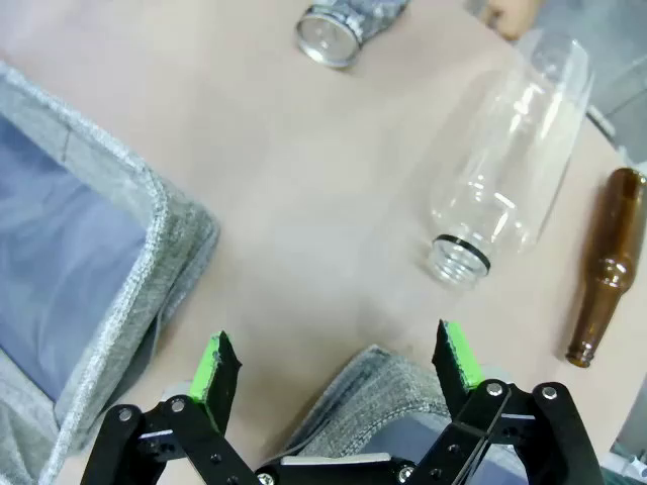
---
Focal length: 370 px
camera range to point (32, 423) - 20 cm
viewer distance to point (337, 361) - 25 cm
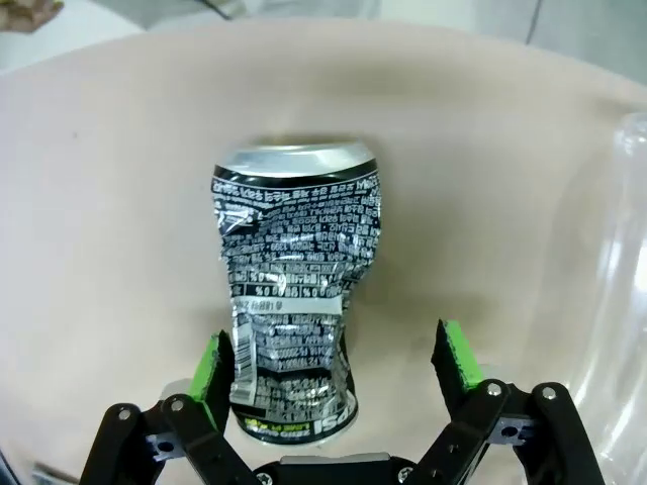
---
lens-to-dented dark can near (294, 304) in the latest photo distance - 12 cm
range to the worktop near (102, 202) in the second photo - 15 cm
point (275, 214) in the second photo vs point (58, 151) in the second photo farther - Point (58, 151) in the second photo
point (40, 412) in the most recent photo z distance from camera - 20 cm
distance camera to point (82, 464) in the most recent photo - 21 cm
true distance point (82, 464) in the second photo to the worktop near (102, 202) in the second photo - 22 cm
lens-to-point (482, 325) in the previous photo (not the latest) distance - 27 cm
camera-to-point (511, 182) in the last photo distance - 14 cm
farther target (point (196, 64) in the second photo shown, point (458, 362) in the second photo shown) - Point (196, 64) in the second photo shown
